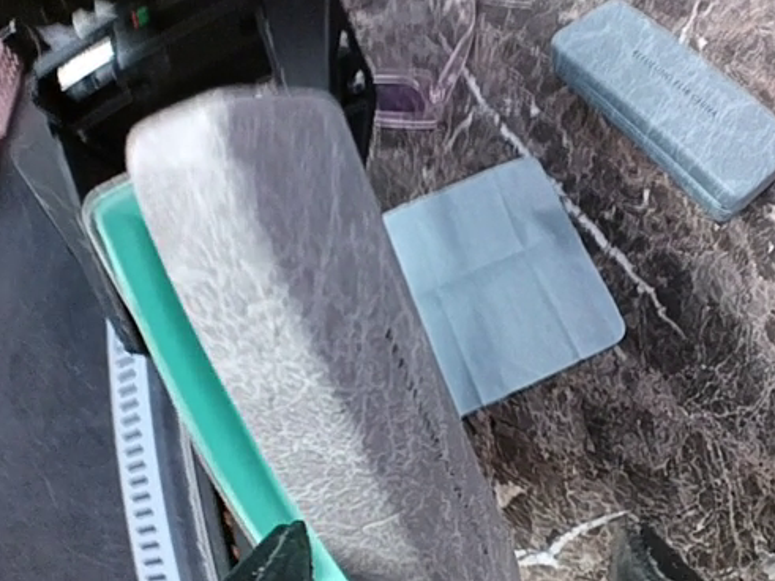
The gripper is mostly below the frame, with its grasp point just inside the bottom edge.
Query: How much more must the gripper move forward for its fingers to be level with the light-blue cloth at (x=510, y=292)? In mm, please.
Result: 207 millimeters
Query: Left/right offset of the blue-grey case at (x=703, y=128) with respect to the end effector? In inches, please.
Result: right by 5.4 inches
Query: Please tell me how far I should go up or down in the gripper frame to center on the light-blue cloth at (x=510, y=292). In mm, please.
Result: down by 50 millimeters
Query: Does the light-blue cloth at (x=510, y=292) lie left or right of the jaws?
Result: right
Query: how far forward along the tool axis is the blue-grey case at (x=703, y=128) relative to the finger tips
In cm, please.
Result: 22.5 centimeters
